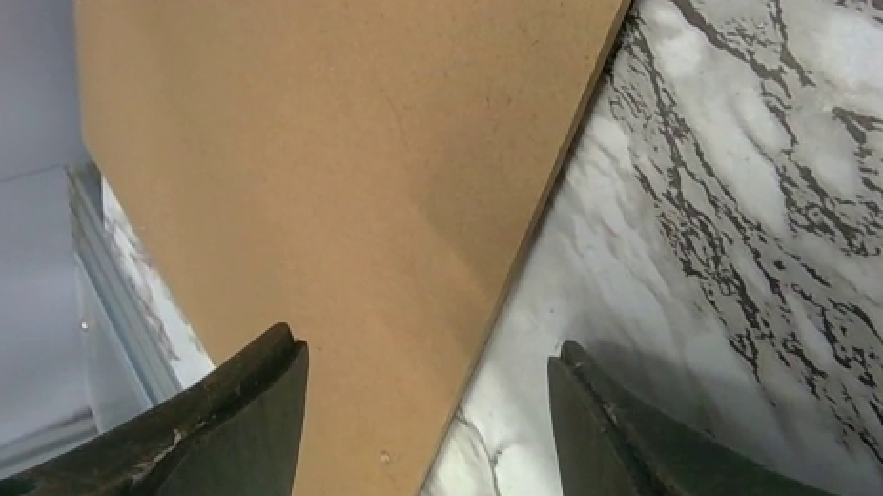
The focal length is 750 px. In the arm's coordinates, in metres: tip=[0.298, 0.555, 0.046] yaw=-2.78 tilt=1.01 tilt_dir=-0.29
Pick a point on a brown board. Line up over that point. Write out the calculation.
Brown board: pixel (353, 4)
Spot straight below the gripper: (521, 323)
Error right in the image ≈ -0.056 m
Error up in the image ≈ 0.067 m
Image right, in the arm's axes = (cos(yaw), sin(yaw)) = (cos(-2.78), sin(-2.78)) = (-0.935, -0.354)
Image up, in the arm's axes = (-sin(yaw), cos(yaw)) = (0.354, -0.935)
Move = error right × image right + error up × image up = -0.056 × (-0.935, -0.354) + 0.067 × (0.354, -0.935) = (0.076, -0.043) m
New position = tip + move = (0.298, 0.555) + (0.076, -0.043) = (0.374, 0.512) m
Distance to move = √(0.076² + (-0.043)²) = 0.087 m
Lined up already (within 0.02 m)? 0.087 ≥ 0.02, so no
